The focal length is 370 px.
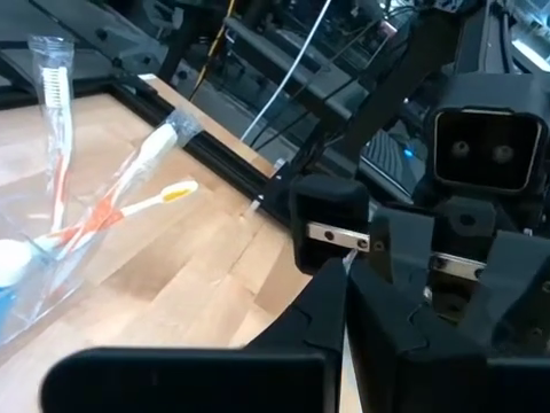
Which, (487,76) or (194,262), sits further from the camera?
(194,262)

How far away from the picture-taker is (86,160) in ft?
1.62

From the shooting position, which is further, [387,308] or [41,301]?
[41,301]

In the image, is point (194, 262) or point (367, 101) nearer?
point (194, 262)

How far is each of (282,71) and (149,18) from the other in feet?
8.37

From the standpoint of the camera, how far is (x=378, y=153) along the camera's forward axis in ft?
3.44

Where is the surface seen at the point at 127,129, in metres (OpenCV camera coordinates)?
(-0.228, -0.121, 0.600)

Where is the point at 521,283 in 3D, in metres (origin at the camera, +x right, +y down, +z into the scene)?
(0.099, 0.031, 0.139)

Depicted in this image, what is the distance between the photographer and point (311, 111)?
3.225 feet

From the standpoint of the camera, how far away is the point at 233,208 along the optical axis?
1.969ft

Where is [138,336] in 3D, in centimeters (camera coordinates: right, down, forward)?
(-12.6, 12.1, 35.3)

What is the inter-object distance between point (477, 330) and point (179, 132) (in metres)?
0.26

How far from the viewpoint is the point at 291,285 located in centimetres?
53.8

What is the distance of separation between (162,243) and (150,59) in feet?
9.42

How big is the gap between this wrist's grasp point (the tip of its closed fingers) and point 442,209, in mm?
98

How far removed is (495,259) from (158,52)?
3344 mm

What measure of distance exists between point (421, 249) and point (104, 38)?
3.24m

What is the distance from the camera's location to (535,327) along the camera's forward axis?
14.4 centimetres

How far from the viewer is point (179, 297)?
0.41 meters

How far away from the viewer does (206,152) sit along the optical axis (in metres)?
0.66

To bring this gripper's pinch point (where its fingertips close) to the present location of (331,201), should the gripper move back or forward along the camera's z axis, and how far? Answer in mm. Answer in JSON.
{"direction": "forward", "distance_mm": 91}

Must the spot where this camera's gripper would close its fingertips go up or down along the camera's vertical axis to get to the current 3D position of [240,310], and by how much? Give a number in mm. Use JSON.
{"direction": "down", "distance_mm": 103}

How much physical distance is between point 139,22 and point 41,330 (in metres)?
3.47

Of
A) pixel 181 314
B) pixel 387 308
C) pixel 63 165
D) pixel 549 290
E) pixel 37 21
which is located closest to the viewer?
pixel 387 308

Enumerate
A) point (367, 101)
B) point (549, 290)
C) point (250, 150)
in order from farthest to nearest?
point (250, 150) → point (367, 101) → point (549, 290)

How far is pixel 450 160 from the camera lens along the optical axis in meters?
0.18

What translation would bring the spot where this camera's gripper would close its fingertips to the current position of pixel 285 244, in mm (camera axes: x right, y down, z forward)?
(-1, 43, 498)
